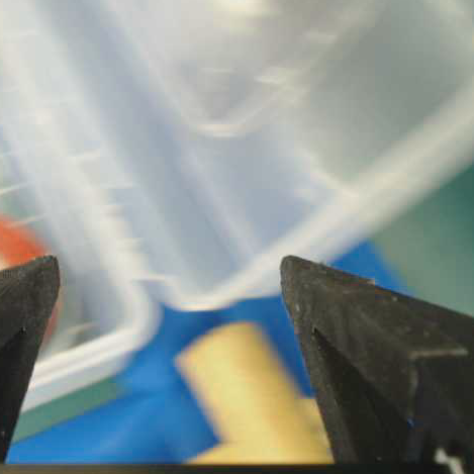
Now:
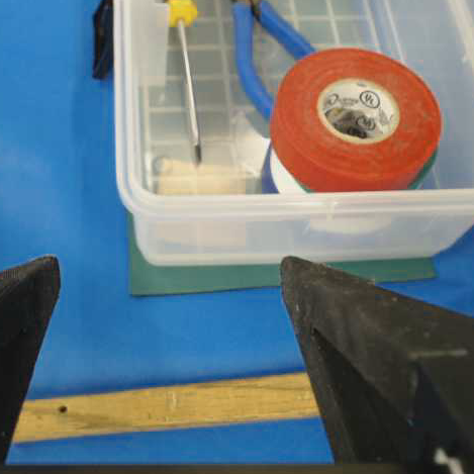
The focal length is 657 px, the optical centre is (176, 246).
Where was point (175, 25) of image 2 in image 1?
out of view
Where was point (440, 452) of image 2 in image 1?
on the gripper
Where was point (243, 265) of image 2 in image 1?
out of view
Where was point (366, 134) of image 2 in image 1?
hidden
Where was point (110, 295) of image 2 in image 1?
out of view
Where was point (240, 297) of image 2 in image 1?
out of view
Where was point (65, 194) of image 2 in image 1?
out of view
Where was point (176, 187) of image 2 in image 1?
out of view
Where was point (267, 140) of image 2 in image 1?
out of view
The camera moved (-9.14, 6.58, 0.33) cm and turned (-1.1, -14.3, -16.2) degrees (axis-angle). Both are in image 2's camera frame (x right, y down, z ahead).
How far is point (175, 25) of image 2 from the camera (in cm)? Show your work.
Match in image 1: out of view, so can't triangulate
Estimated depth ≈ 41.7 cm
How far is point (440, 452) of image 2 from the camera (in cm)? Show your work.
Match in image 1: it moves with the camera, so can't triangulate
Estimated depth ≈ 8.0 cm
